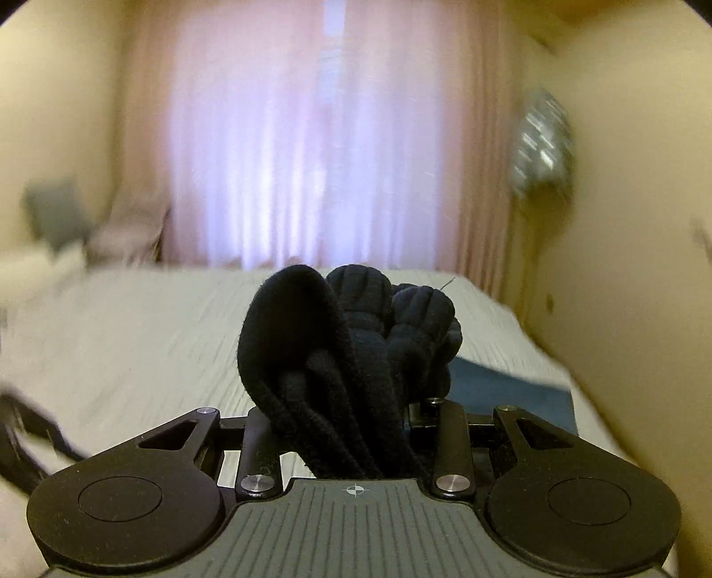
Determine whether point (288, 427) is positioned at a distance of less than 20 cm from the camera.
Yes

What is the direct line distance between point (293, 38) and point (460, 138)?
Around 105 cm

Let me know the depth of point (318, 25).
Around 131 cm

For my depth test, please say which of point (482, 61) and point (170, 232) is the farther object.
Point (170, 232)

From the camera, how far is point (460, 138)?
Around 151 cm

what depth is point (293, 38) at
Around 134 cm

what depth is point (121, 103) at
Around 143 cm

